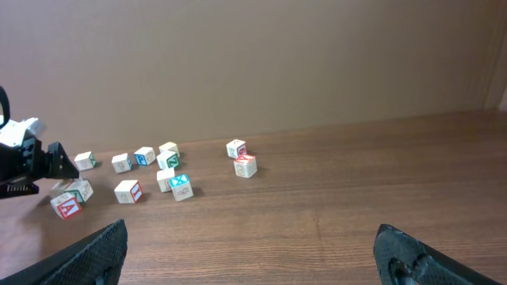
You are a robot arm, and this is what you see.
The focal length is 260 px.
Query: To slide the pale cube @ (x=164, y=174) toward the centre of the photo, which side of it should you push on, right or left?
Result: left
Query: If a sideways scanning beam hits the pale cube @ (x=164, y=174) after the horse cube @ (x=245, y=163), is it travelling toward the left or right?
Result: left
